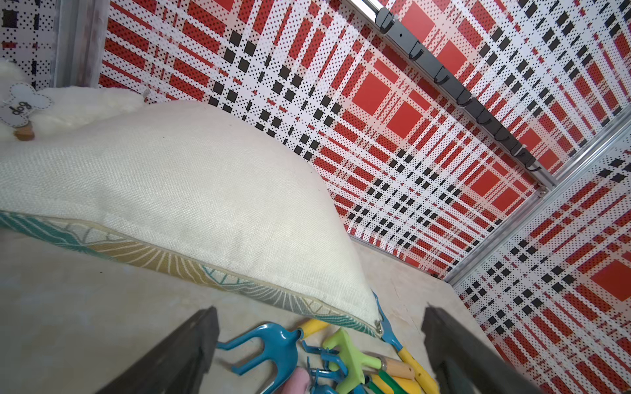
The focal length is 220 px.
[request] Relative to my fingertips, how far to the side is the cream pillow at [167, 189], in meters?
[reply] 0.143 meters to the left.
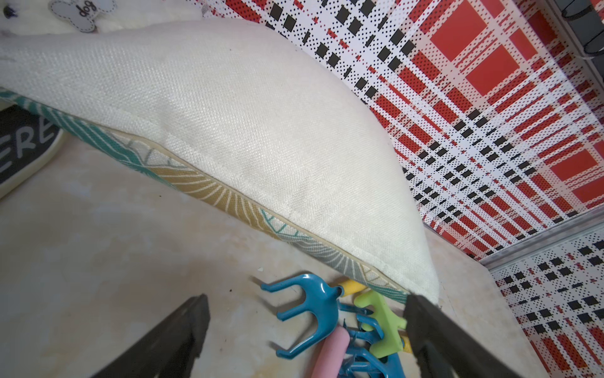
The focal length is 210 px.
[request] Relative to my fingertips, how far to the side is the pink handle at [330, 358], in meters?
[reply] 0.027 meters to the right.
